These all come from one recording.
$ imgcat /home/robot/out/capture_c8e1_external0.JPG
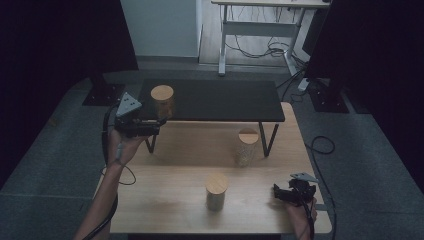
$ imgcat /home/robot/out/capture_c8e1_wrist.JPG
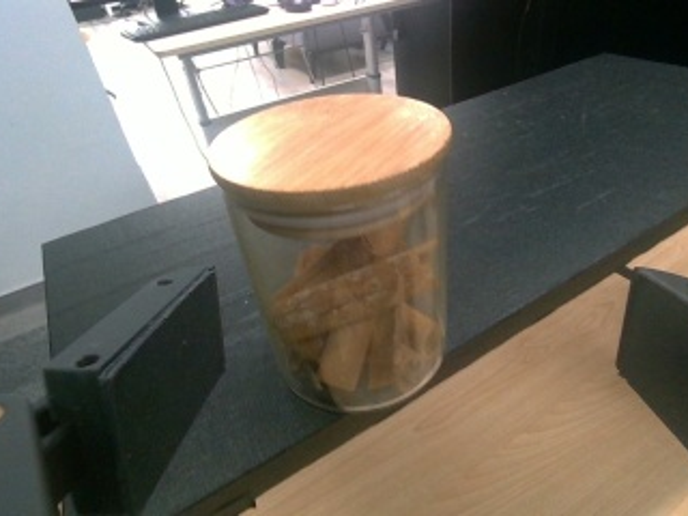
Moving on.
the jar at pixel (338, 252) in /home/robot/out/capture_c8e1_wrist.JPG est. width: 5.7 centimetres.
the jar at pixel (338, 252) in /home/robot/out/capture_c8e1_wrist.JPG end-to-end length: 10.0 centimetres.
